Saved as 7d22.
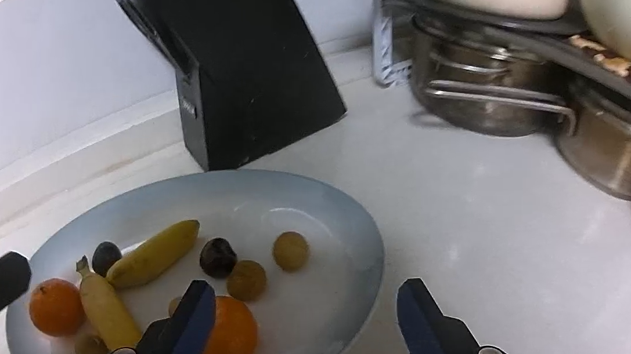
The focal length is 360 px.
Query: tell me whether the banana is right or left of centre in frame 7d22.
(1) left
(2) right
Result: (1)
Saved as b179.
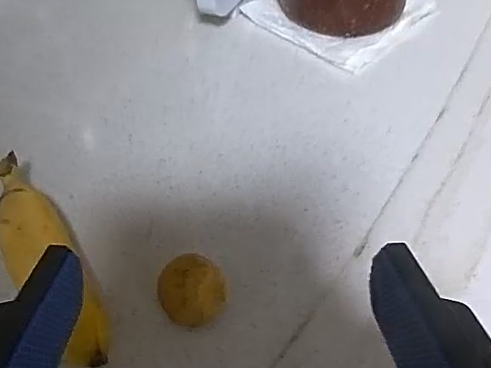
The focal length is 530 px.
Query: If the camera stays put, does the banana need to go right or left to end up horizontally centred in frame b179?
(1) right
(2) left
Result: (1)
